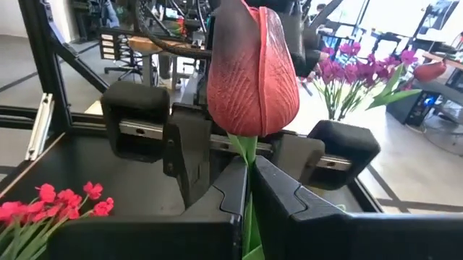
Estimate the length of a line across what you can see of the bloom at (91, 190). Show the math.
Physical span ≈ 3.1 cm
Endpoints: (83, 188), (100, 192)
Span in pixels = √((100 − 83)² + (192 − 188)²) = 17 px
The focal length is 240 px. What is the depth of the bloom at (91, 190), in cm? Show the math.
Depth = focal length × physical span / span in pixels = 240 × 3.1 / 17 = 43.8 cm
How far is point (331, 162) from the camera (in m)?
0.160
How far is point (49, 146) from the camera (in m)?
0.539
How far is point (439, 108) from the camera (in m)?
2.998
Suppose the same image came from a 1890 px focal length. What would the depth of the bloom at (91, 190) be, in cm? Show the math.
Depth = focal length × physical span / span in pixels = 1890 × 3.1 / 17 = 344.6 cm
